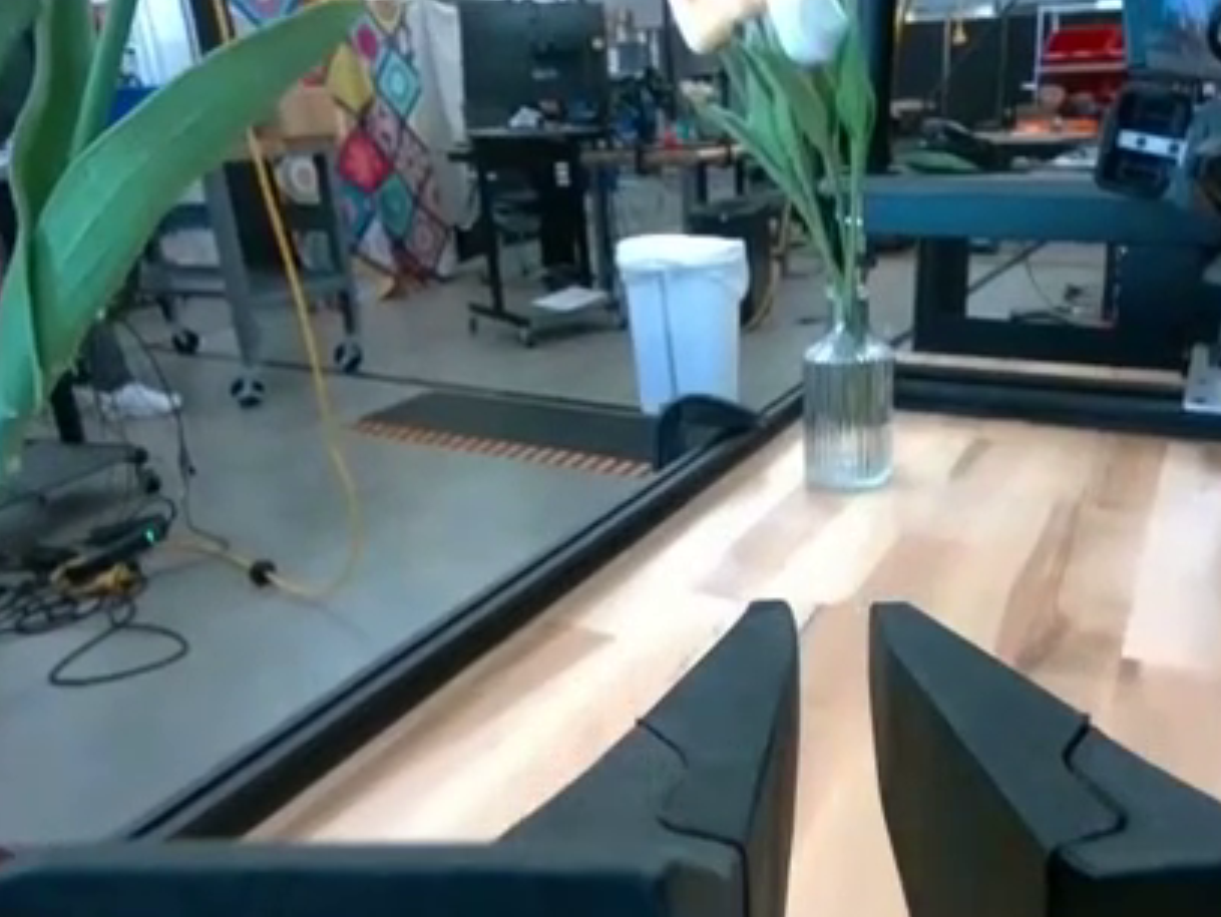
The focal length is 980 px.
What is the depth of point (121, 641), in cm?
214.9
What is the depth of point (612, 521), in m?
0.56
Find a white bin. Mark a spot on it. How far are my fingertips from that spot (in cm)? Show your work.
Where the fingertips would meet: at (836, 642), depth: about 11.0 cm
White bin: at (687, 272), depth: about 320.4 cm
Forward = object depth - fingertip depth = 320.4 - 11.0 = 309.4 cm
Right of the fingertips: about -20.2 cm
Down from the fingertips: about -67.5 cm
Distance = sqrt(forward^2 + right^2 + down^2) = sqrt(309.4^2 + (-20.2)^2 + (-67.5)^2) = 317.3 cm
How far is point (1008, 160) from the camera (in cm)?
117.2
